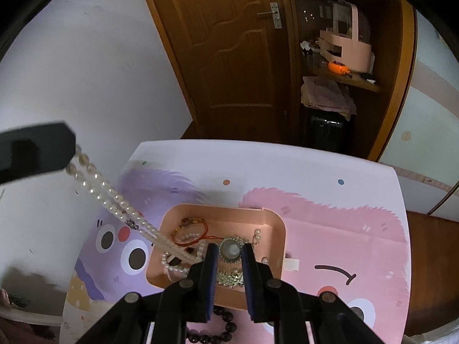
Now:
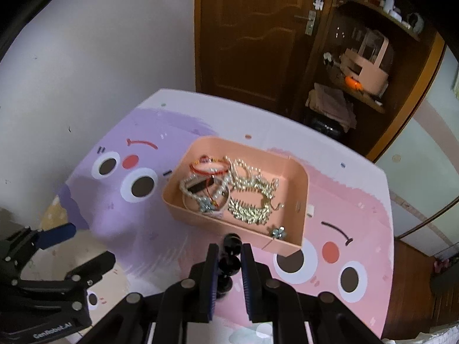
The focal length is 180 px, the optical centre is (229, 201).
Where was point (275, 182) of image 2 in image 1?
[256, 234]
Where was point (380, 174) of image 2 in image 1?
[389, 174]
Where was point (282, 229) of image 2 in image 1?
hidden
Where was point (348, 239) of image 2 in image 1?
[350, 276]
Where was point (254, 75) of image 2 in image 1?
[242, 87]
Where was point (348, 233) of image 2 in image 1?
[350, 270]
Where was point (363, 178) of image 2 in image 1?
[367, 190]
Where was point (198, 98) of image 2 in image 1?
[175, 146]
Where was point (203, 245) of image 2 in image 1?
hidden
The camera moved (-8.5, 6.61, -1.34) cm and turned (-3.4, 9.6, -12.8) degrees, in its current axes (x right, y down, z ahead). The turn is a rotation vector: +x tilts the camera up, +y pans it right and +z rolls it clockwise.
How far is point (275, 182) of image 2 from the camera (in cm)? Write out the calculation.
Match in image 1: (256, 234)
Lens distortion: small
With the camera's turn undone = (256, 234) rotated by (3.4, -9.6, 12.8) degrees = (219, 225)
Shift in x = 219 - 275 = -56 px
Pixels from centre = 219 - 229 = -10 px
Depth = (focal length * move right - pixels from centre * move ahead) / shift = (180 * (-8.5) - (-10) * (-1.34)) / (-56) = (-1530 - 13.4) / (-56) = -1543.4 / (-56) = 27.6 cm
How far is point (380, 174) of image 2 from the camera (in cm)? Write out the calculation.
Match in image 1: (389, 174)
Lens distortion: too large to triangulate
Depth by eye ~ 33.2 cm
